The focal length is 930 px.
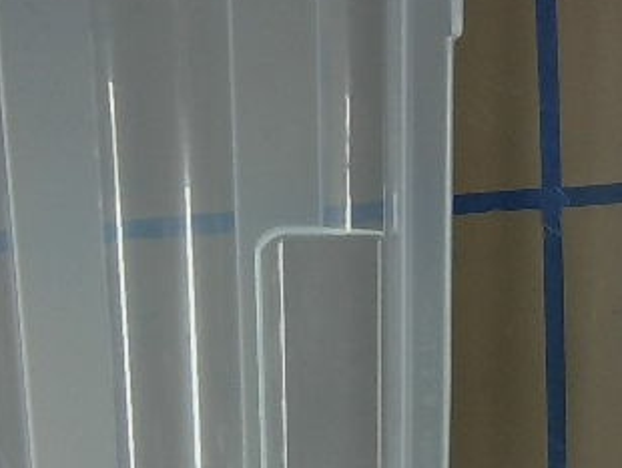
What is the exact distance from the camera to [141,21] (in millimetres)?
434

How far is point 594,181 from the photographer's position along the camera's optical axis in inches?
17.72

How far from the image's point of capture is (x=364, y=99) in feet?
1.45

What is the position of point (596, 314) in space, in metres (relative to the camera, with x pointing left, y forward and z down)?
(-0.144, 0.461, 0.040)

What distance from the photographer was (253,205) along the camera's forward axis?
17.68 inches

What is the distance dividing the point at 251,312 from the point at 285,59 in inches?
4.79

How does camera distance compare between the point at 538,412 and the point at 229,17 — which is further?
the point at 538,412

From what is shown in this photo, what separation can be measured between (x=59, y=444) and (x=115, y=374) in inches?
1.80

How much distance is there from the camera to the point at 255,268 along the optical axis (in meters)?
0.45

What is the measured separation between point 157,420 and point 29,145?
145 millimetres

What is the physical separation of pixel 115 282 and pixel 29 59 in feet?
0.36

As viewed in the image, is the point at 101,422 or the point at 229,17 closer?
the point at 229,17

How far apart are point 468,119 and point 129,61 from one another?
0.16 metres

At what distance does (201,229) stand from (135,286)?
0.04 m

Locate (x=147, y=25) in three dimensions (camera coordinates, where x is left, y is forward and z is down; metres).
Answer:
(0.074, 0.435, -0.094)

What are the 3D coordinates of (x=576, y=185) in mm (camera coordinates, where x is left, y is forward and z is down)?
(-130, 450, -24)

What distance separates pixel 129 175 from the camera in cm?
44.5

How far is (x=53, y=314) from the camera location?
1.491 feet

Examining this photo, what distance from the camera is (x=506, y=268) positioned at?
456 mm

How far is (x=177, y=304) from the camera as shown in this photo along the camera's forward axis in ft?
1.49
